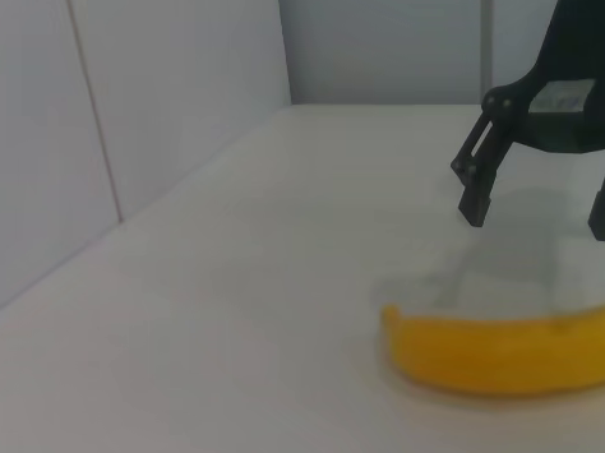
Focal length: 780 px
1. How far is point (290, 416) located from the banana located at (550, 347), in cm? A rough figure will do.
Looks like 14 cm.
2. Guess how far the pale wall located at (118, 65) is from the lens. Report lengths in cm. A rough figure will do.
It's roughly 64 cm from the lens.
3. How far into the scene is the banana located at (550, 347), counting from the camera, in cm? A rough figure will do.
39 cm.
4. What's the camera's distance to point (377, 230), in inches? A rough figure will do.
The depth is 24 in.
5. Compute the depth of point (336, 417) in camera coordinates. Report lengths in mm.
Around 400 mm.
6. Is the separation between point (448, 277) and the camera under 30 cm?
No.
